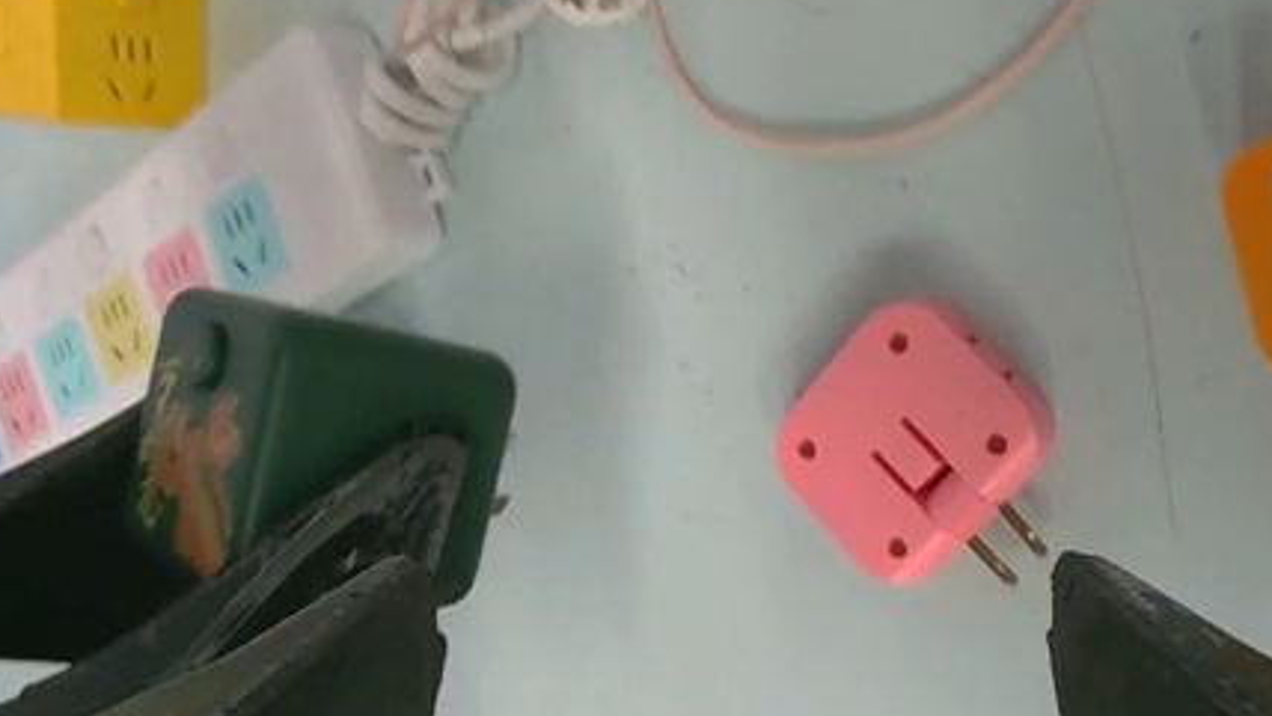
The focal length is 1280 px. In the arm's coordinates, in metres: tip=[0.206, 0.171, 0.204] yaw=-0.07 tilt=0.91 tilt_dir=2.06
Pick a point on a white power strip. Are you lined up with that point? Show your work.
White power strip: at (268, 209)
Spot straight below the gripper: (1194, 409)
Offset right in the picture ≈ -0.287 m
Offset up in the picture ≈ 0.050 m
Picture right, in the arm's axes = (cos(yaw), sin(yaw)) = (cos(-0.07), sin(-0.07)) = (0.998, -0.070)
Picture up, in the arm's axes = (-sin(yaw), cos(yaw)) = (0.070, 0.998)
Move = offset right · picture right + offset up · picture up = -0.287 · (0.998, -0.070) + 0.050 · (0.070, 0.998) = (-0.283, 0.070) m
Target = tip + move = (0.206, 0.171) + (-0.283, 0.070) = (-0.077, 0.241) m
Distance to move = √((-0.283)² + 0.070²) = 0.292 m
Lined up (within 0.02 m)? 0.292 ≥ 0.02, so no
